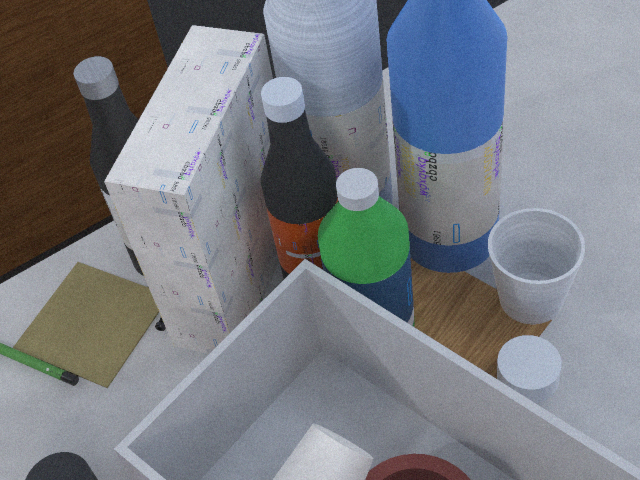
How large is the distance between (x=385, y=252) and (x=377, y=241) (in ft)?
0.037

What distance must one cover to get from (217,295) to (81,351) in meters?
0.172

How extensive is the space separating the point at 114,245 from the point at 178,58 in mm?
246

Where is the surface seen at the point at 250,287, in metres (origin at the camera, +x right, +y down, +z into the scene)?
(-0.059, 0.040, 0.855)

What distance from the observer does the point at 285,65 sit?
78.3 cm

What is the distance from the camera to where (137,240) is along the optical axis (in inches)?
29.70

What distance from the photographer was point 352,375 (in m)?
0.835

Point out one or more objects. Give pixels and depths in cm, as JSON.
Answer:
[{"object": "tile", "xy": [90, 324], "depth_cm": 89.9}]

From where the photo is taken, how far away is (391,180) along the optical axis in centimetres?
96.7

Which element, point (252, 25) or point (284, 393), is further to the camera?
point (252, 25)

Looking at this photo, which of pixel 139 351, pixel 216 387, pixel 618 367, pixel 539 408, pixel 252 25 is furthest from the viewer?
pixel 252 25

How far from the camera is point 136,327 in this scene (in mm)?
891

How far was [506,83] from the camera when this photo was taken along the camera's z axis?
1.031 m

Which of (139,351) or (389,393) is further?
(139,351)

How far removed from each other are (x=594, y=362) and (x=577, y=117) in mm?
280

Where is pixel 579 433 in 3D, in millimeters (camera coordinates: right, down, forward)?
(169, 126, 655)

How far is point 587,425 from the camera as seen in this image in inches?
31.02

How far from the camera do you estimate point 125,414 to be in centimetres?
84.0
